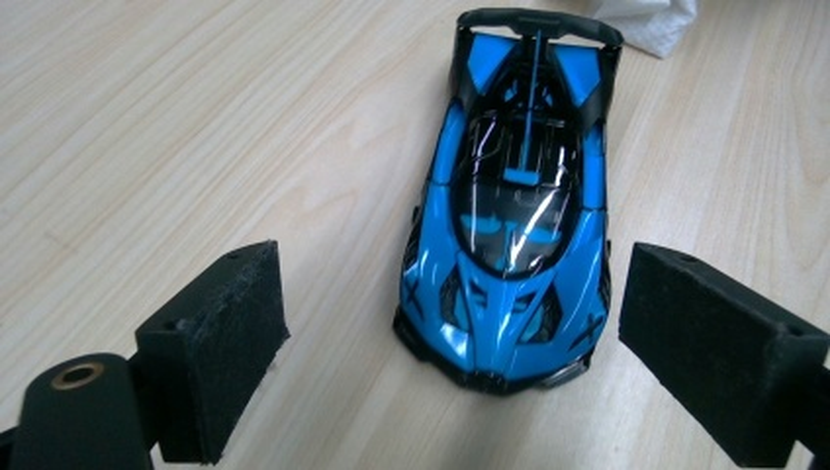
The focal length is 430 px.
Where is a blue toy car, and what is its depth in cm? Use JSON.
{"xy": [502, 312], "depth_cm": 13.4}
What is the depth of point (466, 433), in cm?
13.7
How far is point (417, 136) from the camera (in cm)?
19.2
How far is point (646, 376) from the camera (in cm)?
14.3
